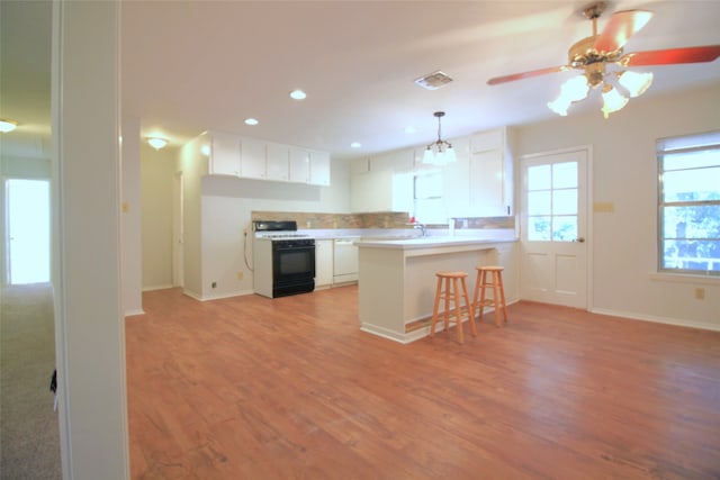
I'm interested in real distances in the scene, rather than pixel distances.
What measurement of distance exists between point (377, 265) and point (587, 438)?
2089 millimetres

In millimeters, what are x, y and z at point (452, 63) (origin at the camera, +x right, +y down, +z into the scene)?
(780, -1484, 2852)

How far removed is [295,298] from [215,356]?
7.63ft

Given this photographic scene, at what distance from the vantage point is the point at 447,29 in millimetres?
2363

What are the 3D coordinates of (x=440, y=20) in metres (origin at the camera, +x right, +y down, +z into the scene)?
(0.53, -1.46, 2.26)

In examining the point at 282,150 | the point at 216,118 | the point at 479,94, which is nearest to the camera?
the point at 479,94

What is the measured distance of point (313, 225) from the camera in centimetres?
658

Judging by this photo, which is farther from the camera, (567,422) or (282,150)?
(282,150)

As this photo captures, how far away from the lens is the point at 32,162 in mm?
6719

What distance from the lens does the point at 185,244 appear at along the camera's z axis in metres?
5.71

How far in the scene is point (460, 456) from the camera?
164 cm

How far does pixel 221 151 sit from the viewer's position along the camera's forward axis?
4973 millimetres

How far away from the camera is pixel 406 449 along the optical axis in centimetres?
171

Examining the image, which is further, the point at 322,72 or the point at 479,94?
the point at 479,94

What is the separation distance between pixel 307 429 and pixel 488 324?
2.61m

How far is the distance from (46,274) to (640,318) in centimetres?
1024

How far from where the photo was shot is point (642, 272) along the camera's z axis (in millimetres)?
3971

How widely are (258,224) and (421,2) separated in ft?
14.1

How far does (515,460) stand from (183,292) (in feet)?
17.7

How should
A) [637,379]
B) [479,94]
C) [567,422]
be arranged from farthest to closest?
[479,94], [637,379], [567,422]

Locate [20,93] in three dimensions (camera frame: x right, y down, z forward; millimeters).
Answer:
(-3552, -1531, 3555)

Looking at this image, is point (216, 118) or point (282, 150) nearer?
point (216, 118)

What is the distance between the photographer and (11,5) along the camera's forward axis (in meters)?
2.09
